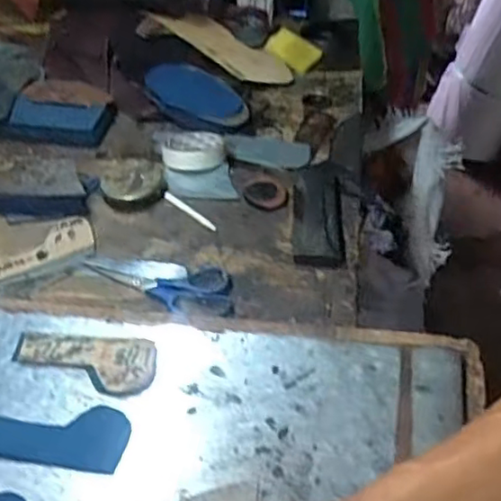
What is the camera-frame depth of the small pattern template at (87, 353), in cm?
59.4
